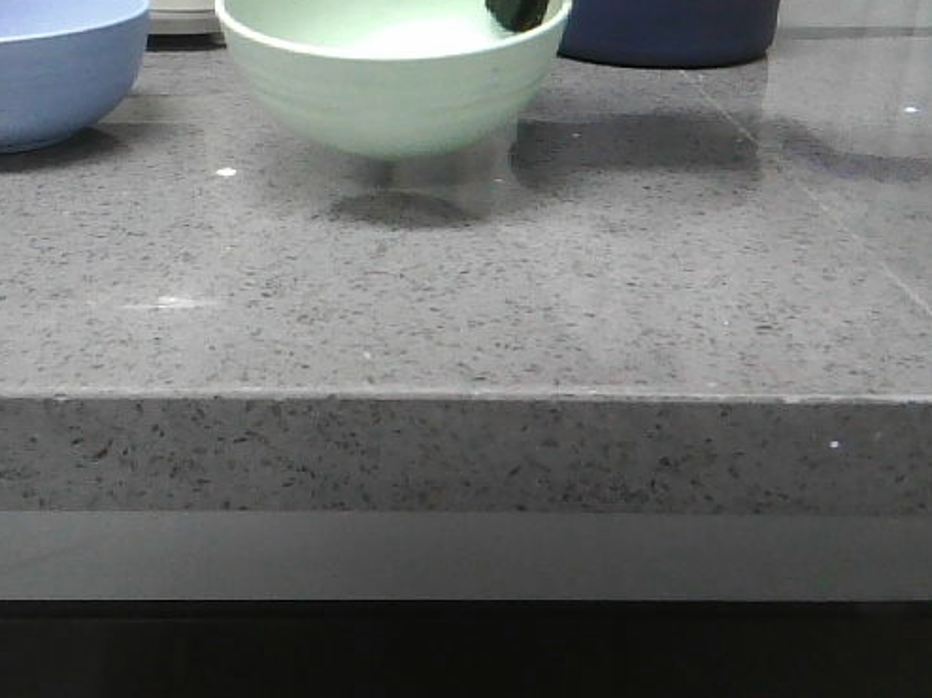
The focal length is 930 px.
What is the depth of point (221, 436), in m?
0.248
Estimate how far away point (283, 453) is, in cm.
25.0
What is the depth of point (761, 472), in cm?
25.1
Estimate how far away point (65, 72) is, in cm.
37.6
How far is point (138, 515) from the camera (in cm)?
28.3
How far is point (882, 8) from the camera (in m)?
0.855
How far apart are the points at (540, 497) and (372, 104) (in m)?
0.137
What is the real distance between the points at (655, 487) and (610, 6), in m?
0.351
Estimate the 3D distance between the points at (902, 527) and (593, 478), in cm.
10.9
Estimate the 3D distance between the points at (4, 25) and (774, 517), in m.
0.419
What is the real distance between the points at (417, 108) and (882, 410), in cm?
16.6
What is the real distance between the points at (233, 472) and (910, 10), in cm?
82.1
